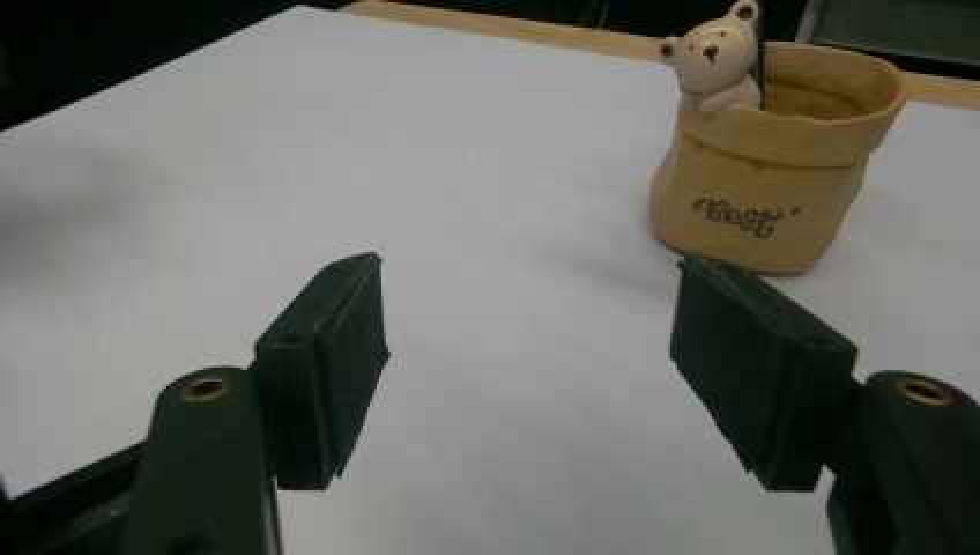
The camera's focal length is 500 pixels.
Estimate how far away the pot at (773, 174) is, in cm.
19.3
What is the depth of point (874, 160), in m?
0.28
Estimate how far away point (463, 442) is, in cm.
18.6
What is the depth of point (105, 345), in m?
0.24
